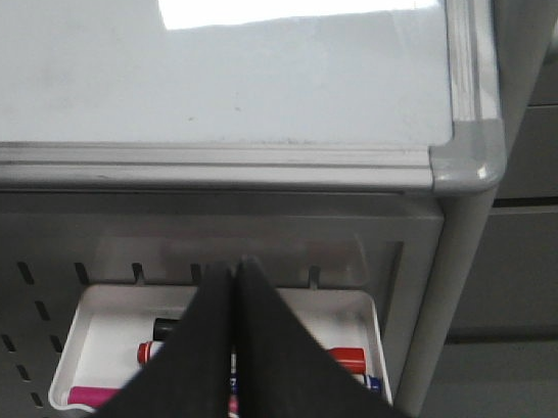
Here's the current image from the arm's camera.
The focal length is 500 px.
How much should the claw move across and up or down to aim at the marker tray at 108,326? A rough figure will do. Spell it out.
Answer:
left eight centimetres; down sixteen centimetres
Would a 30 centimetres advance of the TCP along its approach vector fall short of the marker tray at 108,326? True or false?
Answer:
false
